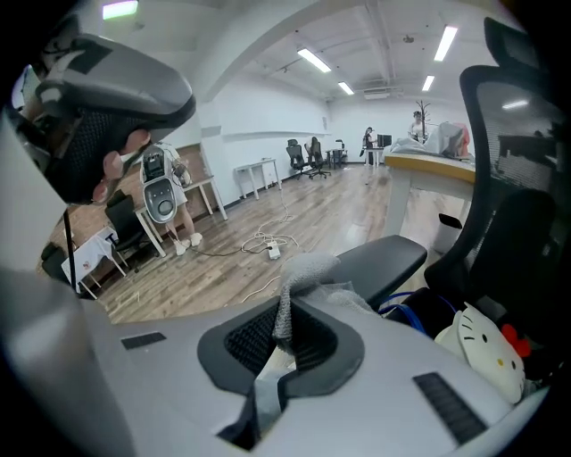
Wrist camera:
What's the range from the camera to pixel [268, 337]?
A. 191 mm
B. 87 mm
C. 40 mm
B. 87 mm
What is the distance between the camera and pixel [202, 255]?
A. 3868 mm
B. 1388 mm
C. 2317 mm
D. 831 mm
B. 1388 mm
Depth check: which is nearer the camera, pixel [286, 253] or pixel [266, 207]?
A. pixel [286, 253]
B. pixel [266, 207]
A. pixel [286, 253]
